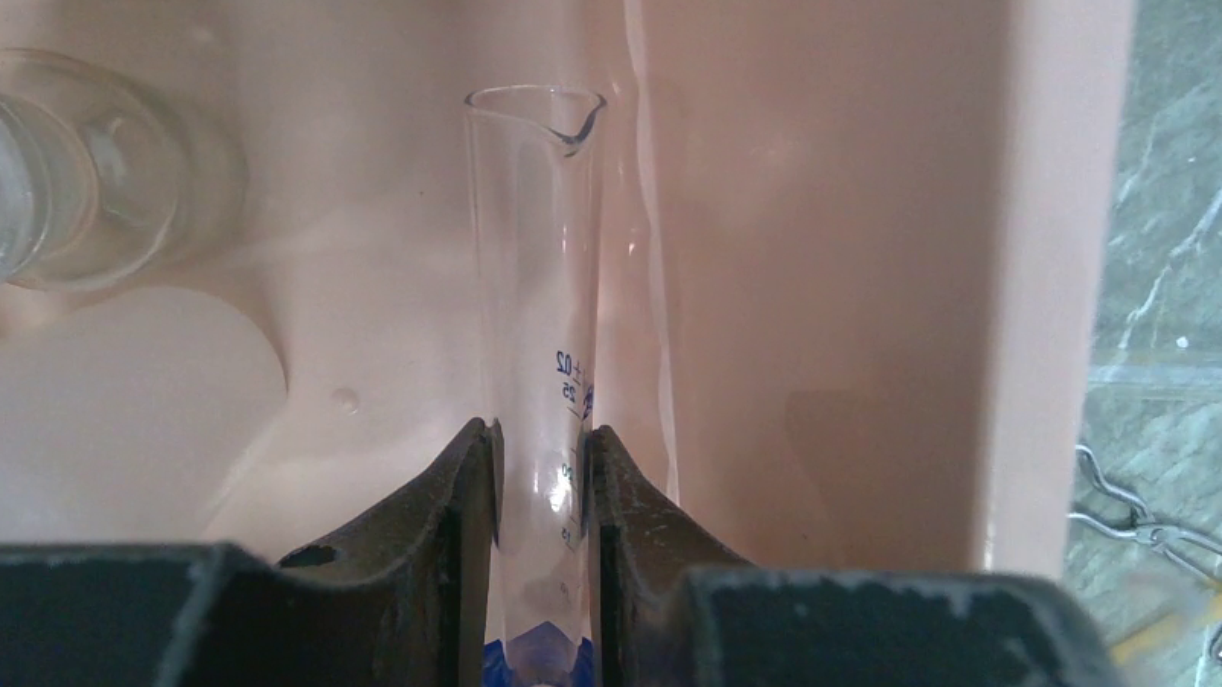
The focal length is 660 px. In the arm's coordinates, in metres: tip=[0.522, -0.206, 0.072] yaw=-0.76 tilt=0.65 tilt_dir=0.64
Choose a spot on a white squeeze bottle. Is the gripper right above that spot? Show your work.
White squeeze bottle: at (102, 412)
Going straight down, the gripper lands at: (547, 431)
Error right in the picture ≈ -0.125 m
Error up in the picture ≈ -0.010 m (as if seen from straight overhead; perspective puts the point's pixel above the landing spot)
Picture right, in the arm's axes = (cos(yaw), sin(yaw)) = (cos(-0.76), sin(-0.76)) = (0.725, -0.689)
Picture up, in the arm's axes = (-sin(yaw), cos(yaw)) = (0.689, 0.725)
Move = error right · picture right + error up · picture up = -0.125 · (0.725, -0.689) + (-0.010) · (0.689, 0.725) = (-0.098, 0.079) m
New position = tip + move = (0.522, -0.206) + (-0.098, 0.079) = (0.424, -0.127) m
Length of the move = √((-0.098)² + 0.079²) = 0.126 m
Lined up (within 0.02 m)? 0.126 ≥ 0.02, so no
